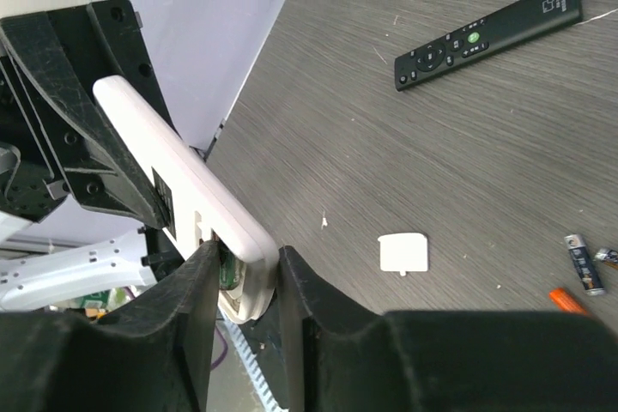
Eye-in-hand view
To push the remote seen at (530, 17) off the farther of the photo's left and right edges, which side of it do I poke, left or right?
right

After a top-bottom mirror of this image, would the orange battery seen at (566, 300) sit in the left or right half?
right

